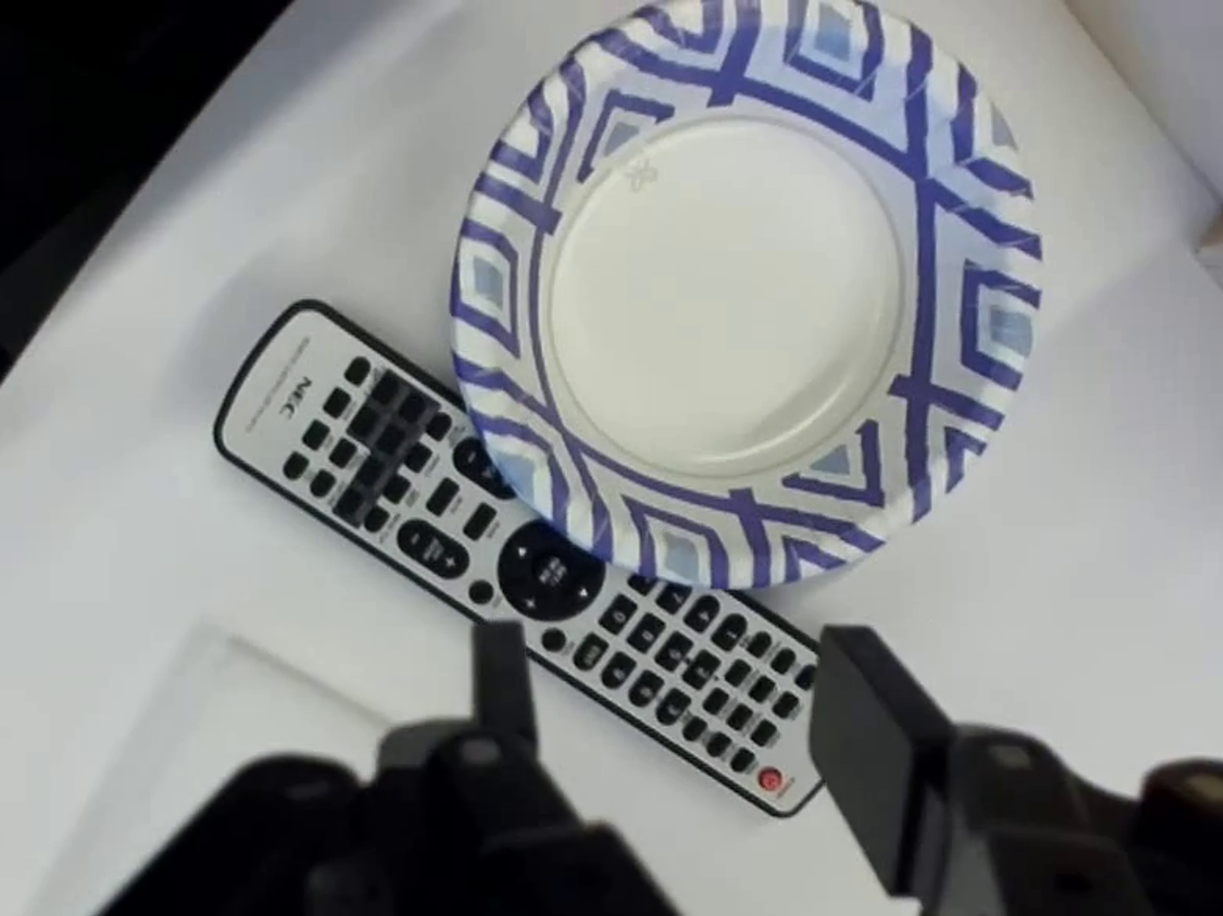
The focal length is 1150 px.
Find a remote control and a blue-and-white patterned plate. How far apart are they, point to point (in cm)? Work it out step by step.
Remote control: pixel (533, 567), depth ≈ 31.9 cm
Blue-and-white patterned plate: pixel (724, 296), depth ≈ 32.0 cm
Gap in the image plane ≈ 9.2 cm
Depth gap = 32.0 − 31.9 = 0.1 cm
Distance = √(gap in the image plane² + depth gap²) = √(9.2² + 0.1²) = 9.2 cm
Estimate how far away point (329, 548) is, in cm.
33.8
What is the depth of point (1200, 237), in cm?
32.0
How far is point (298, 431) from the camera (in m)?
0.31
